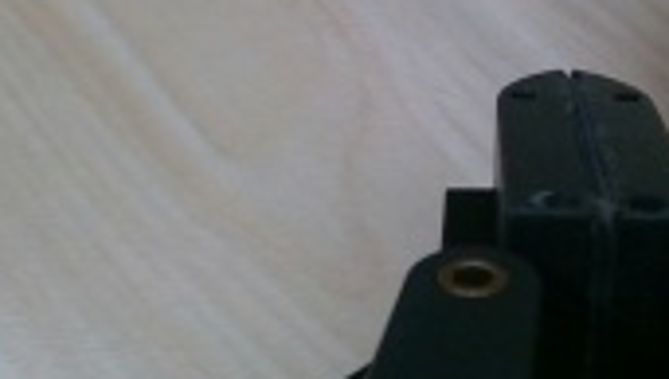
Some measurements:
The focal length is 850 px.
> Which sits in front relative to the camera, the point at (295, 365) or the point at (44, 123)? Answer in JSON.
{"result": "point at (295, 365)"}
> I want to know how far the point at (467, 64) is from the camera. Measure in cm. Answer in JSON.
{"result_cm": 13.9}
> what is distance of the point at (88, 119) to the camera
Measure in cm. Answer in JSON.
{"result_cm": 14.9}
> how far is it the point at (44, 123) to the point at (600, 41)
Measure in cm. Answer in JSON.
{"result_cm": 9.4}
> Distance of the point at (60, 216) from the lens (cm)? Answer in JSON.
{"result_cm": 14.3}
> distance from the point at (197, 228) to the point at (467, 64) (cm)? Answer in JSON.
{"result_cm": 5.0}
